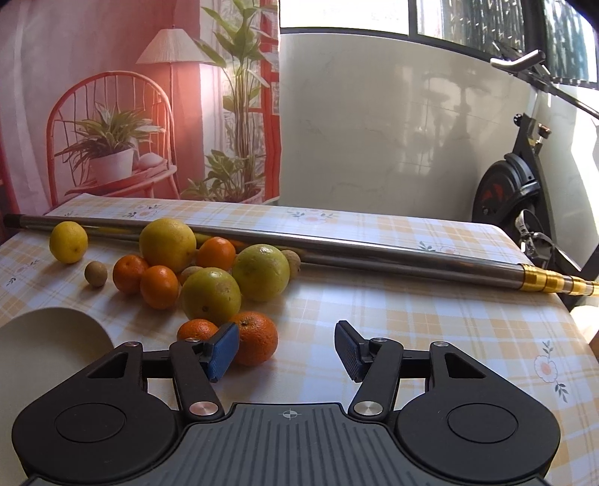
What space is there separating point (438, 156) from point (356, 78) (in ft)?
1.738

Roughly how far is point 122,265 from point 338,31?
52.54 inches

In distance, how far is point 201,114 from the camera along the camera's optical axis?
807mm

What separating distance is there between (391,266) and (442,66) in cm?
124.8

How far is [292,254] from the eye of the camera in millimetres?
253

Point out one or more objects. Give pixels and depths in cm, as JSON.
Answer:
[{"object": "bench", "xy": [411, 317], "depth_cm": 21.3}, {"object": "plate", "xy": [56, 336], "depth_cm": 17.0}, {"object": "orange", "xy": [254, 338], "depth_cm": 16.8}, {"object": "big yellow fruit", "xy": [168, 244], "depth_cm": 24.2}, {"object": "metal pole", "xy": [374, 257], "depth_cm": 25.5}]

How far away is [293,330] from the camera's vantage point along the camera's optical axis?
0.207m

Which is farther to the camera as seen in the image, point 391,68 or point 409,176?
point 409,176

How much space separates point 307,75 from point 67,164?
102.6 cm

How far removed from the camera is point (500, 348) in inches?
6.80

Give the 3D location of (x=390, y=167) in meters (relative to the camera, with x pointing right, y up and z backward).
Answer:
(0.489, 0.448, -1.213)

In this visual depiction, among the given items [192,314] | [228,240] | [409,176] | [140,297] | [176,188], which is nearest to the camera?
[192,314]

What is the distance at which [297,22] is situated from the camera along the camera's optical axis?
1.021 meters

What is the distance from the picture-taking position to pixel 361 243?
25.9 cm

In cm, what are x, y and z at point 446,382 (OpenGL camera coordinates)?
(4.3, -3.3, -6.1)

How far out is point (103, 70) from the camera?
1.639 ft

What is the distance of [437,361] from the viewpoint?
0.073m

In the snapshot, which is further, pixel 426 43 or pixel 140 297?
pixel 426 43
